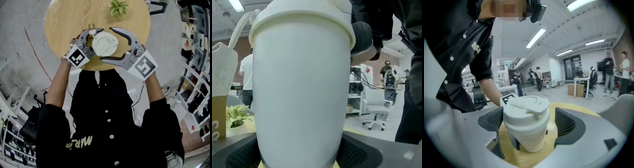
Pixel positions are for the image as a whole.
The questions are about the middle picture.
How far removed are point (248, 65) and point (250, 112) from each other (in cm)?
112.8

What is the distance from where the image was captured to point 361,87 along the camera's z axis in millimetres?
2720

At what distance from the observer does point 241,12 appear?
1579 mm

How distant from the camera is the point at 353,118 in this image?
2.525m

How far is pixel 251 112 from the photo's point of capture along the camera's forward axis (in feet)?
1.816

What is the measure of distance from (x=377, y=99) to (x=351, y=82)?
898 mm

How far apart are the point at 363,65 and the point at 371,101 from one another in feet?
4.283

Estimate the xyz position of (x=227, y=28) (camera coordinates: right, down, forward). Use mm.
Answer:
(-2989, -2019, 1873)

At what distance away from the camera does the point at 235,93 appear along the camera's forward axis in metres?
1.725

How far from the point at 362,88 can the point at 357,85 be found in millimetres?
198

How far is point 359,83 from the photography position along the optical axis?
2.755 metres

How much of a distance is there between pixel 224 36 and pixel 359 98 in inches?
199.27

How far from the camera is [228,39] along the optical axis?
6.613ft

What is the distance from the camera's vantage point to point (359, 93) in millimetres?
2842

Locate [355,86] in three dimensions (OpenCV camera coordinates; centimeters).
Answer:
(123.6, 7.1, 283.2)

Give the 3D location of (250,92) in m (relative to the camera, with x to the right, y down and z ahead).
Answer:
(-1.135, 0.143, 1.293)

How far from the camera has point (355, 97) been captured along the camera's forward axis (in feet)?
8.862
